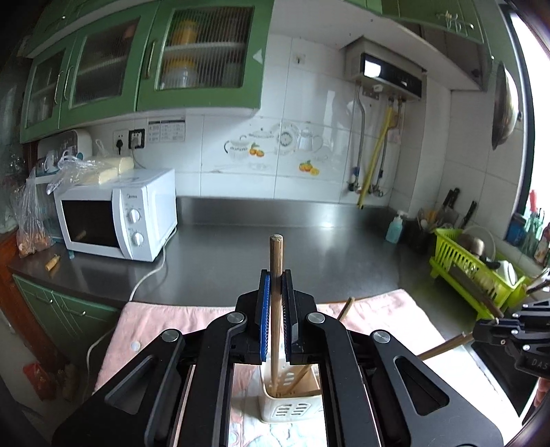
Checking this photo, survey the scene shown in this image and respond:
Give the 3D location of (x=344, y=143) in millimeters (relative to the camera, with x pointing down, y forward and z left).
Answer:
(-367, 912, -313)

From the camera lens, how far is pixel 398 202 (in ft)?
3.29

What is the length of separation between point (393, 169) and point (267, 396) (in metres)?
1.14

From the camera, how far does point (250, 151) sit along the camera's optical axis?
862mm

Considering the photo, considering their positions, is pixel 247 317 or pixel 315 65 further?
pixel 315 65

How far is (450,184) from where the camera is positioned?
0.84 m

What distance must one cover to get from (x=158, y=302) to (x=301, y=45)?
109.1 centimetres

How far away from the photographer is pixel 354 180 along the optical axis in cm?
98.1

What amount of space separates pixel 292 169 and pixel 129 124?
2.570 feet

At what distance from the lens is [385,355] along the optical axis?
0.05m

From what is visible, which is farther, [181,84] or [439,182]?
[439,182]

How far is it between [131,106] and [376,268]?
3.206 ft

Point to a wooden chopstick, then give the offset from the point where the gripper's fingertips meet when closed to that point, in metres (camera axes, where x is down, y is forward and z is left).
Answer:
[275, 261], offset (-0.013, -0.018, 0.001)

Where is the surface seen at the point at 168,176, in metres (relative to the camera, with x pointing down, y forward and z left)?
(-0.169, 0.694, 0.399)

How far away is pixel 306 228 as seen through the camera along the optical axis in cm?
100.5

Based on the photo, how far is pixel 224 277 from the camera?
1.954 feet

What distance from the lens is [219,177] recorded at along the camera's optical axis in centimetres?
88.3

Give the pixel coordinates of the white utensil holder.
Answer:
[292, 409]
